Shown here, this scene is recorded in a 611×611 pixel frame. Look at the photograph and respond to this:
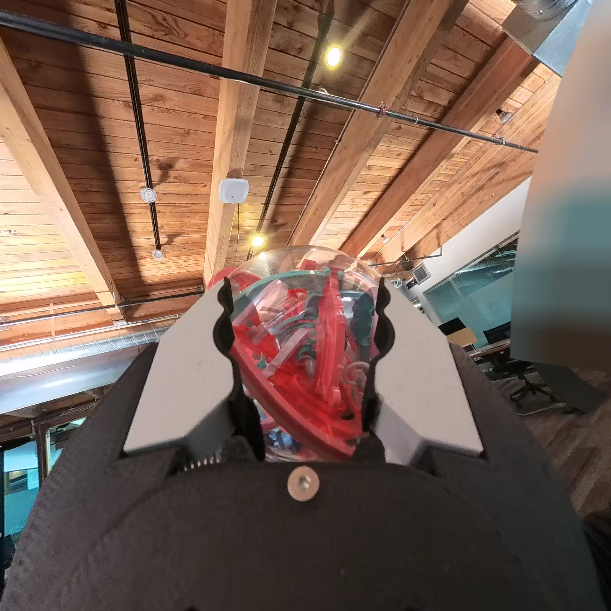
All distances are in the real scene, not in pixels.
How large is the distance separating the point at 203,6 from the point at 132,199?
1576 millimetres

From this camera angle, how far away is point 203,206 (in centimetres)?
280.0

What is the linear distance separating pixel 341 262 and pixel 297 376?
0.082 metres

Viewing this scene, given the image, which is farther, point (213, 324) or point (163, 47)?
point (163, 47)

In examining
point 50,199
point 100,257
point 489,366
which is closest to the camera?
point 50,199

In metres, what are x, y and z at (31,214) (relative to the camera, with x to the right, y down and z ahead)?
(-2.349, -0.775, 2.194)

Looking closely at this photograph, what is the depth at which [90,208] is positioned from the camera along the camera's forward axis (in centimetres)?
233.7

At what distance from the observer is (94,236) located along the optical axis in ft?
8.558

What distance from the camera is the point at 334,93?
87.46 inches

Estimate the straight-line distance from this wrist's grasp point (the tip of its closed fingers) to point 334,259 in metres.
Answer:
0.036

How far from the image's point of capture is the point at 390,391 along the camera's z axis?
71mm

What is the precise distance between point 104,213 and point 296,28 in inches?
86.84

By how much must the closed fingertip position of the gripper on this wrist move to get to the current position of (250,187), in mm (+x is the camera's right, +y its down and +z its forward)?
(-599, -1275, 2647)

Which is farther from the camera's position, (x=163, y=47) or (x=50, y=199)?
(x=50, y=199)

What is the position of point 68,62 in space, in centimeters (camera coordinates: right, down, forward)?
(-138.7, -142.2, 149.8)

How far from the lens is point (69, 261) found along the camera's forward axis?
277.5 centimetres

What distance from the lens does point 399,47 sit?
1.950 metres

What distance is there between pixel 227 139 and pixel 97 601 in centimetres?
240.9

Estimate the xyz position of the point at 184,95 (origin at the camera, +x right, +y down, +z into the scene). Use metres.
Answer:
(-0.870, -1.515, 1.847)

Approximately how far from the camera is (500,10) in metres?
2.112

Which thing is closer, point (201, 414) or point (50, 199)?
point (201, 414)

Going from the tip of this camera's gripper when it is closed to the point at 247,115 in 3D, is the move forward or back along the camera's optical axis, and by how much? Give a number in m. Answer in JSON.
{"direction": "forward", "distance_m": 1.614}

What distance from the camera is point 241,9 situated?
55.23 inches

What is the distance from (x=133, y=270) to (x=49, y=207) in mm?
1523

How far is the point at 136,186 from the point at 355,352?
2.880 meters

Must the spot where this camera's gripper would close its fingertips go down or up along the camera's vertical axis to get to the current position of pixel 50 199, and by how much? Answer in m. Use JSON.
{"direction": "up", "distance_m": 0.715}

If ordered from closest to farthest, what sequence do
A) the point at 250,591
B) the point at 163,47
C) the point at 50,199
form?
the point at 250,591 < the point at 163,47 < the point at 50,199
